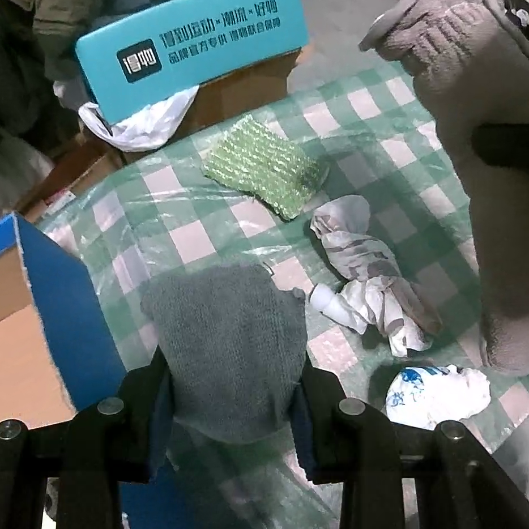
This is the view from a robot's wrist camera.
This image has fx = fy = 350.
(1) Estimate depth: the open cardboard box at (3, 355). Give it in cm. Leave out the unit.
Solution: 28.7
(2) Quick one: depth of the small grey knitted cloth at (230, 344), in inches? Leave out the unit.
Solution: 3.8
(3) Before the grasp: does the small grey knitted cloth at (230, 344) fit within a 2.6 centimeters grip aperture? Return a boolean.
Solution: False
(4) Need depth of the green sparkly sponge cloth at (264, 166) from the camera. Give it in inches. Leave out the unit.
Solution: 12.5
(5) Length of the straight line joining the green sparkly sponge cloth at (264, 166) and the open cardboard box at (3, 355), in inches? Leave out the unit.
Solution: 12.7
